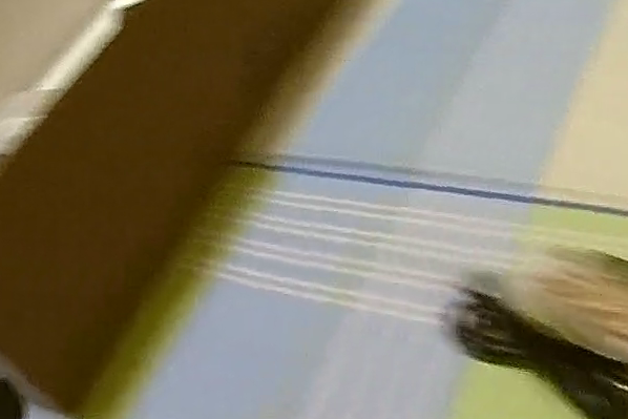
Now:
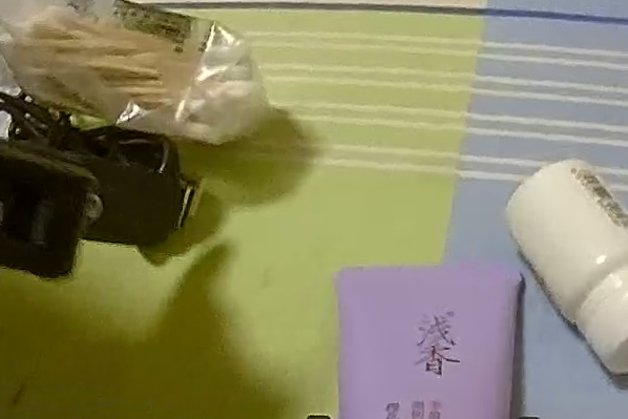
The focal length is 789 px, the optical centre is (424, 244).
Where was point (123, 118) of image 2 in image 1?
[603, 345]
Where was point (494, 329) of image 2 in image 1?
out of view
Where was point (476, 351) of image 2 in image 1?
out of view
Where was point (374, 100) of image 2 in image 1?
out of view
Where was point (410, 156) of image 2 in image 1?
out of view
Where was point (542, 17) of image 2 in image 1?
out of view
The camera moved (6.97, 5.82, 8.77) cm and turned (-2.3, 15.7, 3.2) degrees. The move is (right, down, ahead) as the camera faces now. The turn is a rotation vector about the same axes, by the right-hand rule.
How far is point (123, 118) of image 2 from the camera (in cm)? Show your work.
Same point in image 1: (603, 345)
Lens distortion: too large to triangulate
Depth by eye ≈ 19.3 cm
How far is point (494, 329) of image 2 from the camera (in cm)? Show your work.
Same point in image 1: out of view, so can't triangulate
Depth by eye ≈ 14.5 cm
